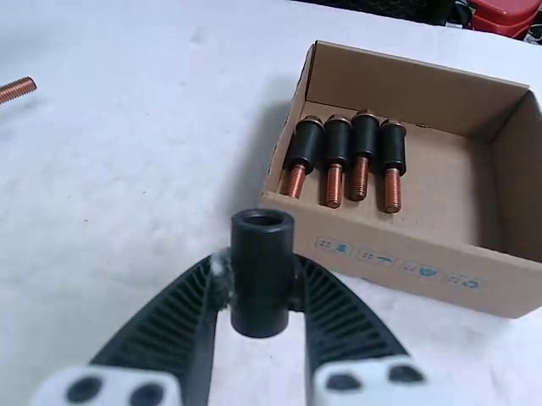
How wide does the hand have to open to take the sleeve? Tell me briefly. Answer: Maybe 2 cm.
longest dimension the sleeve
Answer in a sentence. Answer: It's about 4 cm long.
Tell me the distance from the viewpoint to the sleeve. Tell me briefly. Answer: Depth: 12 cm.
